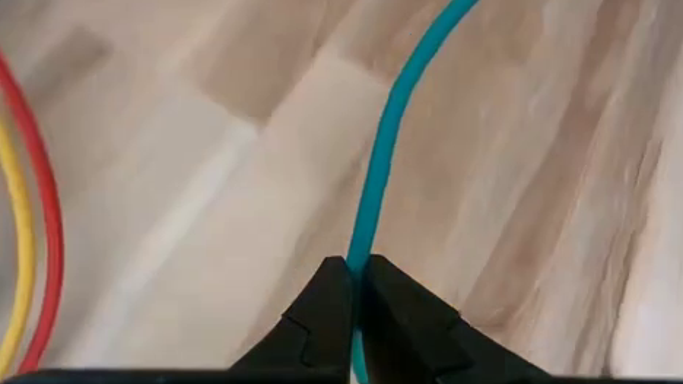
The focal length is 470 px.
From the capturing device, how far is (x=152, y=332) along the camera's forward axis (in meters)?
0.153

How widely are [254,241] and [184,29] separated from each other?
0.097 metres

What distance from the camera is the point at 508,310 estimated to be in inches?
7.54

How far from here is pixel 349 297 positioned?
82 millimetres

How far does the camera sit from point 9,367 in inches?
4.96

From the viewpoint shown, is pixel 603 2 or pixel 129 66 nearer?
pixel 129 66

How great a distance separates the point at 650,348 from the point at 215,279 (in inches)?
7.00

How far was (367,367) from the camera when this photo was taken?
3.49 inches

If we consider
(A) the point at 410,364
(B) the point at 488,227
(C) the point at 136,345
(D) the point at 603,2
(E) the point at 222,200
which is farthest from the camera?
(D) the point at 603,2

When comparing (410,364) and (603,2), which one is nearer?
(410,364)

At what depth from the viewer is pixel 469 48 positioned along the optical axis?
0.767 feet

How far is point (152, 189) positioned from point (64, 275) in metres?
0.042

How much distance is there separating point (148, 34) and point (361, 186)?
0.356 feet

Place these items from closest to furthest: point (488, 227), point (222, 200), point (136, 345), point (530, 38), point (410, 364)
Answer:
point (410, 364) < point (136, 345) < point (222, 200) < point (488, 227) < point (530, 38)

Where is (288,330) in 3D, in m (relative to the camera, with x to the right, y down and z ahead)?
(-0.008, 0.020, 0.068)

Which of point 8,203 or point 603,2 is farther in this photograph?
point 603,2

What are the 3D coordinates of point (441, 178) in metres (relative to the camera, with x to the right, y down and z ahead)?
(0.042, -0.005, 0.204)

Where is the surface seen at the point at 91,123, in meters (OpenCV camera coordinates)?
(-0.095, -0.026, 0.172)

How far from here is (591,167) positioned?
0.749ft

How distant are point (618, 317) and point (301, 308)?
178 mm

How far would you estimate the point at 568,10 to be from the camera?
0.858 feet

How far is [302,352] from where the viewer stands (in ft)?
0.203
